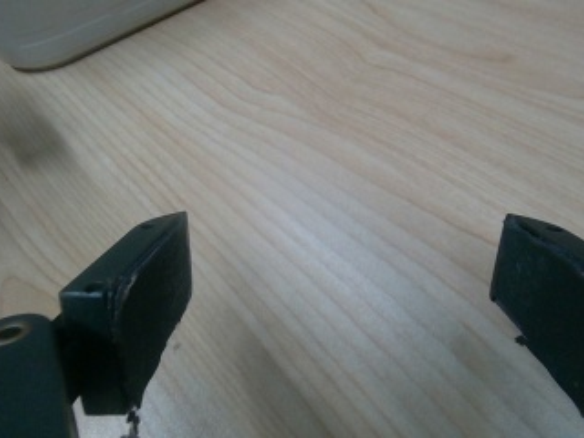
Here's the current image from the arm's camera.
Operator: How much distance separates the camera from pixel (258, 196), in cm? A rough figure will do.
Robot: Estimated at 15 centimetres.
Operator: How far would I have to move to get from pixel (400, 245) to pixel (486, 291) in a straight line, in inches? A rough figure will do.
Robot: Roughly 1 inch in a straight line.
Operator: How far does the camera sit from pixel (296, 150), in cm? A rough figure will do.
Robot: I'd say 16 centimetres.
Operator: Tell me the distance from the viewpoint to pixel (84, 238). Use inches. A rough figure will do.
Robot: Approximately 6 inches.
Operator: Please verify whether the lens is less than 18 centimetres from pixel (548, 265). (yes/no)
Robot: Yes
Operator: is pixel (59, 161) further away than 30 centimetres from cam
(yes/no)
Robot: No
